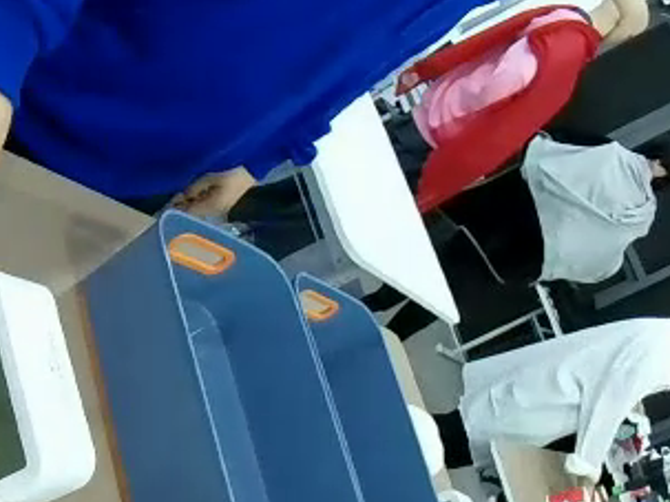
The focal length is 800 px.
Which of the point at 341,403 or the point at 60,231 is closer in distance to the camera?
the point at 60,231

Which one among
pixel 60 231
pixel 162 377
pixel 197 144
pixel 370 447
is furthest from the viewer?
pixel 370 447

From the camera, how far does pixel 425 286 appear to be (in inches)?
67.20

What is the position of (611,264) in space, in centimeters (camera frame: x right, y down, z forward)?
(115.1, 3.3, 321.7)

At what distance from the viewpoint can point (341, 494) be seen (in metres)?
0.673

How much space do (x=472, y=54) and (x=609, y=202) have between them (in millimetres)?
885

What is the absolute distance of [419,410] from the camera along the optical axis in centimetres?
123.9

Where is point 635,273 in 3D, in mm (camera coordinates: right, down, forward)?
(1823, 96, 4644)

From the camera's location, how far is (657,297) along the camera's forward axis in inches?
180.24

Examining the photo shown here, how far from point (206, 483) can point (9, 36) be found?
313 millimetres

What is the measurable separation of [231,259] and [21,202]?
0.197 metres

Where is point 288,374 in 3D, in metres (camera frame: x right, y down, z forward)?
(-0.042, 0.113, 0.725)

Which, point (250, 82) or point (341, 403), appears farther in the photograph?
point (341, 403)

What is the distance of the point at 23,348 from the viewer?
0.426 metres

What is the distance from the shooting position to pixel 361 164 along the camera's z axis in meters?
1.691

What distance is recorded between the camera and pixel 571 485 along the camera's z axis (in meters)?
2.609

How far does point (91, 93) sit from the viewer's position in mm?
713

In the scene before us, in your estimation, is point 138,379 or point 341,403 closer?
point 138,379

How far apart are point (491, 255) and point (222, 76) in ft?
9.490

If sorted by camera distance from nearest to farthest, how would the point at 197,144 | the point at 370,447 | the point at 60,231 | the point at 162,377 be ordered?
the point at 162,377 → the point at 60,231 → the point at 197,144 → the point at 370,447

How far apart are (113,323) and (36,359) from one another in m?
0.151

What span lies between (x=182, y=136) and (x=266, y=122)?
0.264 ft

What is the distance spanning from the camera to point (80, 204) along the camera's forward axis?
672 mm
